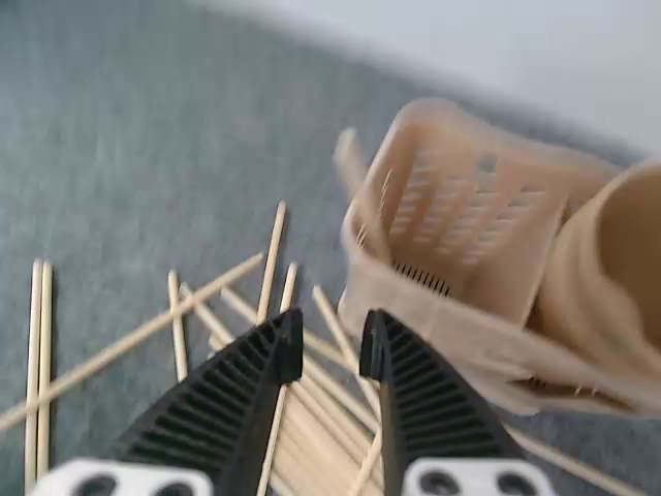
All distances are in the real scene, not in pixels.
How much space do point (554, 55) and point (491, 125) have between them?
73 millimetres

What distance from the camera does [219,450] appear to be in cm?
8.1

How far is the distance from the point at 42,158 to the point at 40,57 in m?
0.102

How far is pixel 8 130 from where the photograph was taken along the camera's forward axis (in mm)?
355

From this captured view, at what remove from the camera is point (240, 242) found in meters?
0.328

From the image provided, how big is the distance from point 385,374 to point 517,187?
0.430 ft

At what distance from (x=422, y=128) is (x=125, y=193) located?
24.0 centimetres

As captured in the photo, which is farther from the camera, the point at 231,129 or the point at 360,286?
the point at 231,129

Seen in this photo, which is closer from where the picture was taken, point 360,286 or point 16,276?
point 360,286

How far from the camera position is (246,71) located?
0.384m

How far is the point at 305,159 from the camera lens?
35.4 cm

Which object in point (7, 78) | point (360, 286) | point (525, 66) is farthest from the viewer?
point (7, 78)

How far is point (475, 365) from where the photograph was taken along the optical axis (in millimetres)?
232

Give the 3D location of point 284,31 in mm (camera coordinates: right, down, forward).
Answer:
(-48, -186, 402)

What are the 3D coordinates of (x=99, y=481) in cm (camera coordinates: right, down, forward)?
(-3.7, 3.6, 7.2)

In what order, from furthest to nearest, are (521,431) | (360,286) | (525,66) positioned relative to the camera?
(525,66) > (521,431) > (360,286)

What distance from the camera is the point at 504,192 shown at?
0.212 metres

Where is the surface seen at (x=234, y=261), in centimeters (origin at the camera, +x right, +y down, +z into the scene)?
(-7.3, 0.9, 32.2)

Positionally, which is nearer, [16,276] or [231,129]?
[16,276]

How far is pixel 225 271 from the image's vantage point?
1.047ft

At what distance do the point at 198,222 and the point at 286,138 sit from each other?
9.3 centimetres

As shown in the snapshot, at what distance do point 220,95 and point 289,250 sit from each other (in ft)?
0.478

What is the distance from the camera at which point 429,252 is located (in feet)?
0.985
